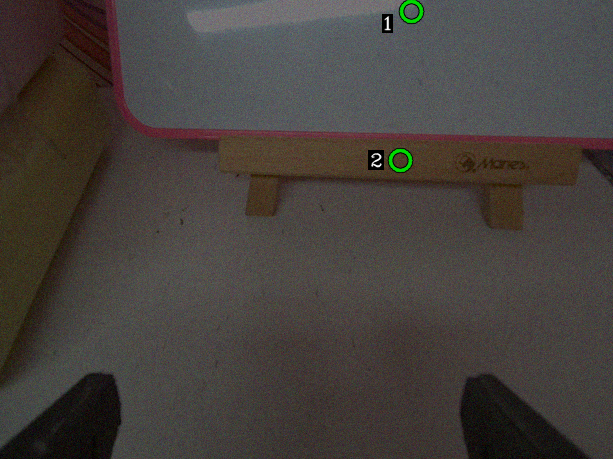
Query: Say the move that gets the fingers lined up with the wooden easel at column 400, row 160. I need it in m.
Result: 0.057 m to the right, 0.010 m up
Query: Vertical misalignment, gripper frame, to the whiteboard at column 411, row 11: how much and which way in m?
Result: 0.083 m up
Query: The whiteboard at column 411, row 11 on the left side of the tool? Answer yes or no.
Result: No
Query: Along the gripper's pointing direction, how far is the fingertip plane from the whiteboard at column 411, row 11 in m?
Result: 0.160 m
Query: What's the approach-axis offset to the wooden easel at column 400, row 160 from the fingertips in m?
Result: 0.133 m
